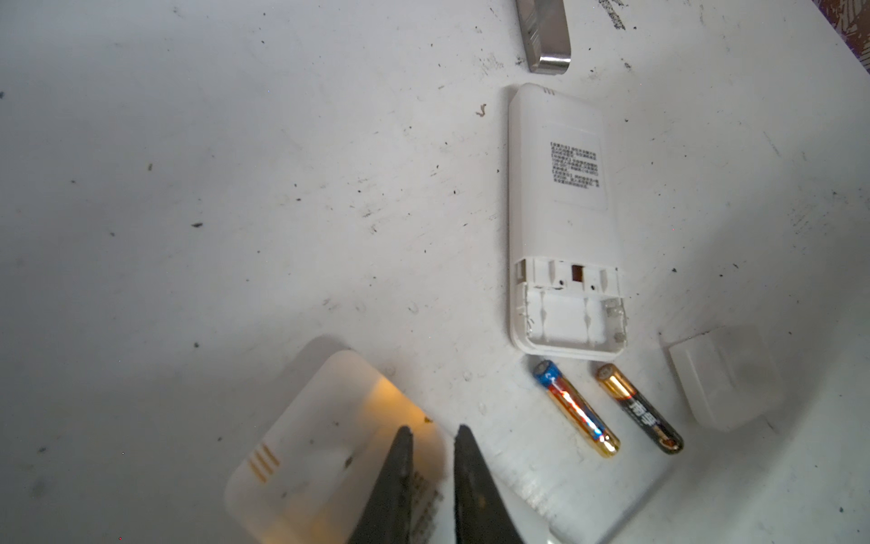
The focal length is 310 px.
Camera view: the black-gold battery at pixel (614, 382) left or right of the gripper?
right
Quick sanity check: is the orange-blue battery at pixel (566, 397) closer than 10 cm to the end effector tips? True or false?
true
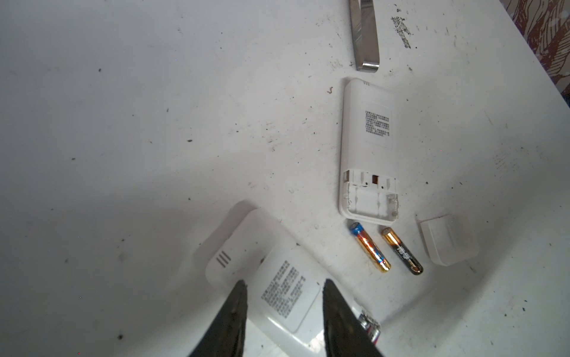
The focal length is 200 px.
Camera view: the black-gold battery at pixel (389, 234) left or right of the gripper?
right
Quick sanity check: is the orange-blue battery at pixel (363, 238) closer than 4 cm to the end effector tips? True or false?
false
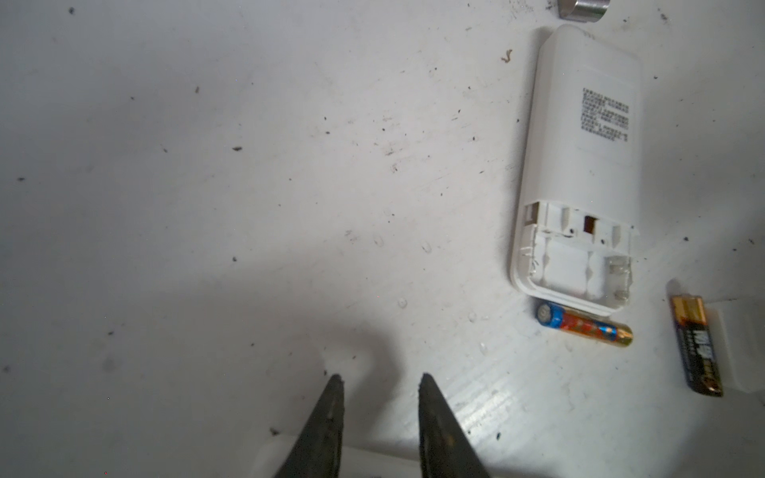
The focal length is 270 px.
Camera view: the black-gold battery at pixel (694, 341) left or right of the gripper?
right
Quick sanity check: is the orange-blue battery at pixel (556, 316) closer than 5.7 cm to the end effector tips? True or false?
false
